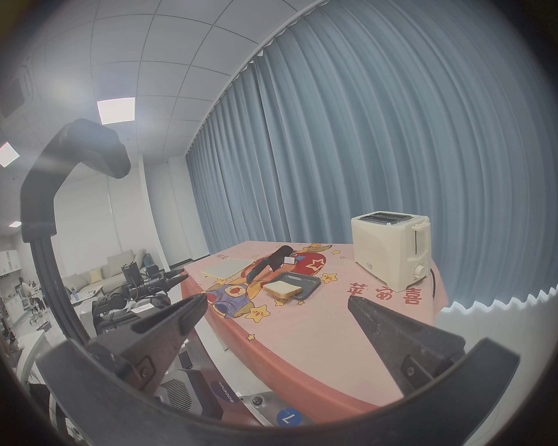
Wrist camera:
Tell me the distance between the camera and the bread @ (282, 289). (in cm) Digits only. 39.2
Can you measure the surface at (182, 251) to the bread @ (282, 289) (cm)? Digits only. 410.4
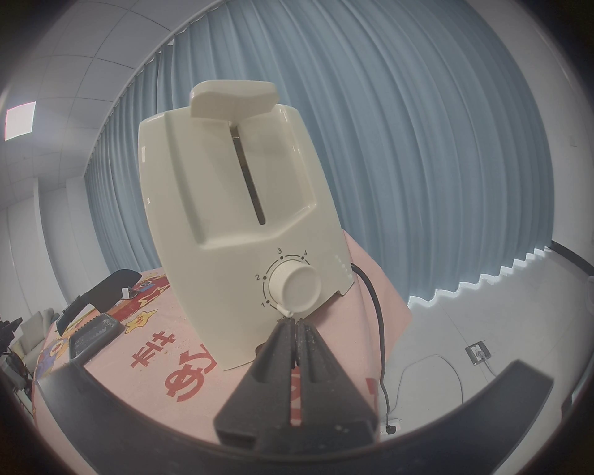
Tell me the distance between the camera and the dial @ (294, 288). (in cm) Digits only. 8.4
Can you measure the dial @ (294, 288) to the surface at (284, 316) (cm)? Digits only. 2.4
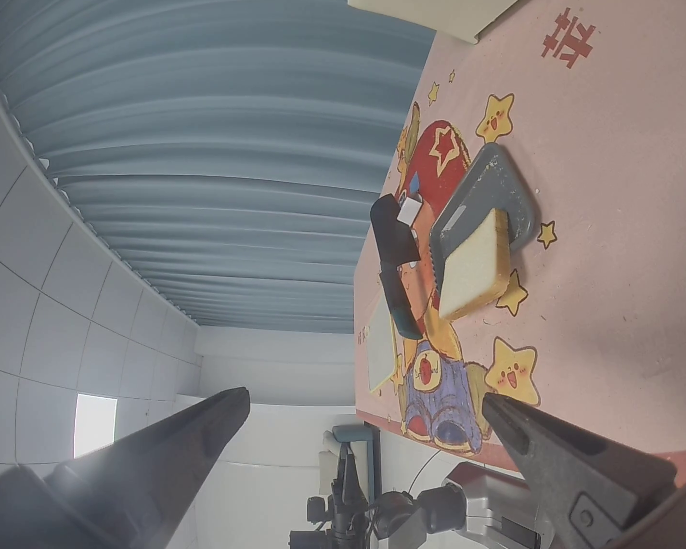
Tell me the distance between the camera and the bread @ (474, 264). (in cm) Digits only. 18.8
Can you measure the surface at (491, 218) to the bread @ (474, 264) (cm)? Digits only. 4.0
